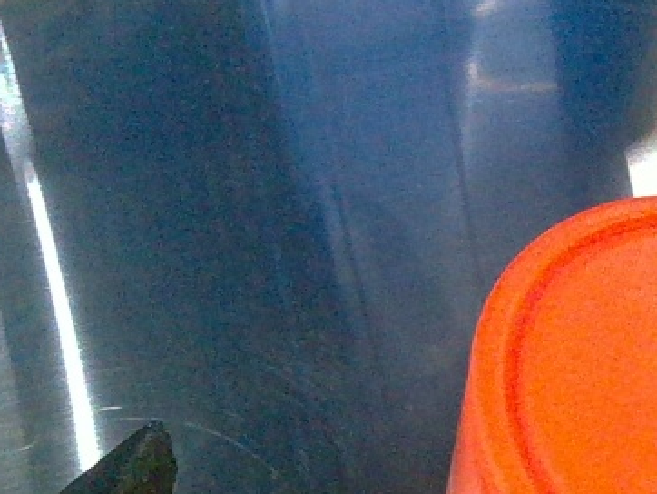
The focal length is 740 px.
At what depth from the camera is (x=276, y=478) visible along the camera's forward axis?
137mm

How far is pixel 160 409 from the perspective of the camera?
0.501ft

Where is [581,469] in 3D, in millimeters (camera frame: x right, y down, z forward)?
(22, 19, 60)

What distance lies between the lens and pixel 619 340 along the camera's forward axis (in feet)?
0.216

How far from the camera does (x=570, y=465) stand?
0.060 meters

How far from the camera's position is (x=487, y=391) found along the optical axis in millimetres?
65

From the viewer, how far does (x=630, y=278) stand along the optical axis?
0.228 feet

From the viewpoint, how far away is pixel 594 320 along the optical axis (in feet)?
0.221

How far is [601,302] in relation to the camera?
68 millimetres

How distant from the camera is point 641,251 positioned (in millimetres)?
71
